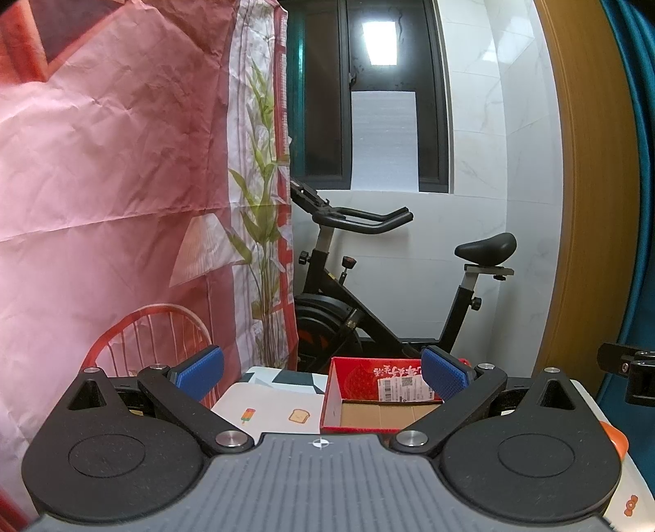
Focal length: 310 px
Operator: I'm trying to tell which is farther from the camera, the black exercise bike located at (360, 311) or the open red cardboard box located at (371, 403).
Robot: It's the black exercise bike.
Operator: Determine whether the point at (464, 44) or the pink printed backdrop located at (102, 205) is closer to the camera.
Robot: The pink printed backdrop located at (102, 205), by the look of it.
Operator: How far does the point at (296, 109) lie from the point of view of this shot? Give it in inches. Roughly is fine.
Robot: 58 inches or so.
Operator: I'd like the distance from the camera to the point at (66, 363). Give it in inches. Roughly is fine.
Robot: It's about 10 inches away.
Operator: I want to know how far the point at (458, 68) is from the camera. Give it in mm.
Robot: About 1053 millimetres.
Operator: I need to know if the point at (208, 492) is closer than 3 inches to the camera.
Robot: Yes.
